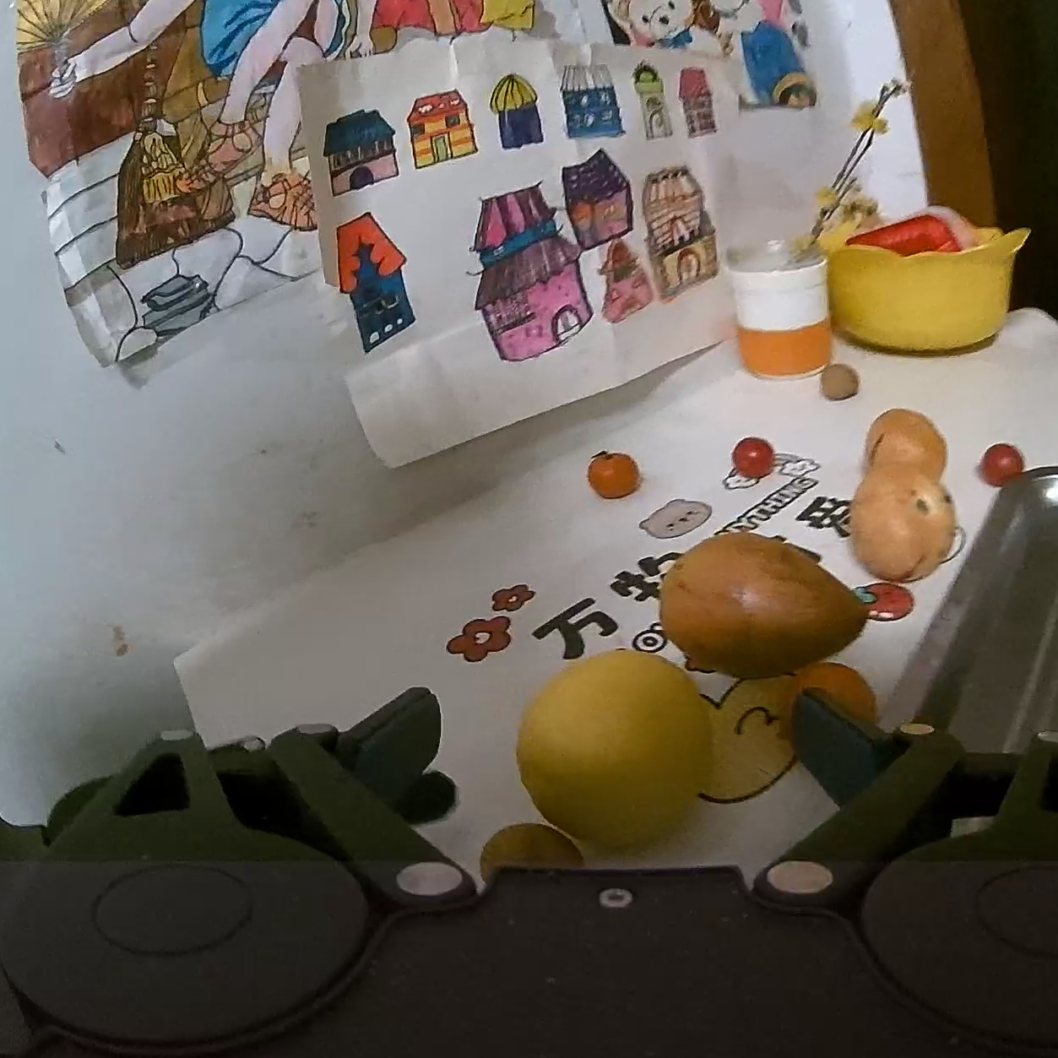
If y coordinates were measured upward from the bottom edge of the photo, which of the big yellow fruit at 615,738 or the white-and-orange cup would have the smaller y?
Answer:
the big yellow fruit
If the camera were pointing due south, would the big yellow fruit at 615,738 be east or west of the white-and-orange cup?
Answer:
east
In 'the big yellow fruit at 615,738 is ___ the camera than the white-and-orange cup', which phrase, closer to or farther from, would make the sentence wrong?
Answer:
farther from
Would the white-and-orange cup mostly fit inside a crop of the image's right half?
Answer:
yes
Reading the image line by line, starting at the top like a page of text, which of the cherry tomato at 751,456 or the big yellow fruit at 615,738 comes later?
Answer:
the big yellow fruit
